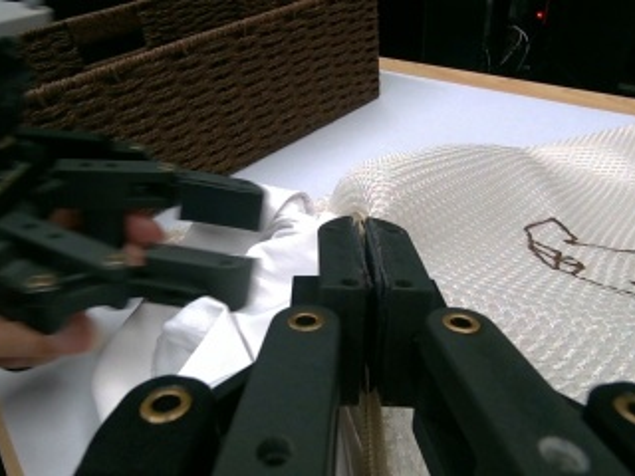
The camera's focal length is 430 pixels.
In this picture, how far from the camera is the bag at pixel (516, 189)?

I'd say 24.8 cm.

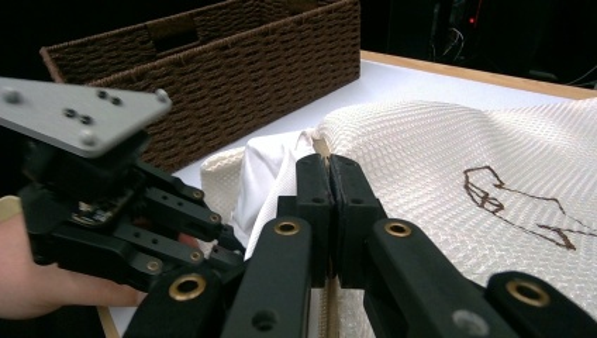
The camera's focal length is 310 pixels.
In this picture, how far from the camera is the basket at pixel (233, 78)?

I'd say 34.9 cm.

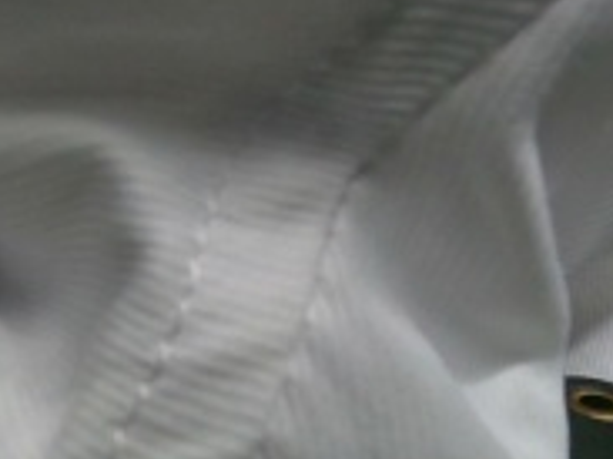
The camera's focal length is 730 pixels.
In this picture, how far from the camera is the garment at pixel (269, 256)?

I'd say 5.8 cm.

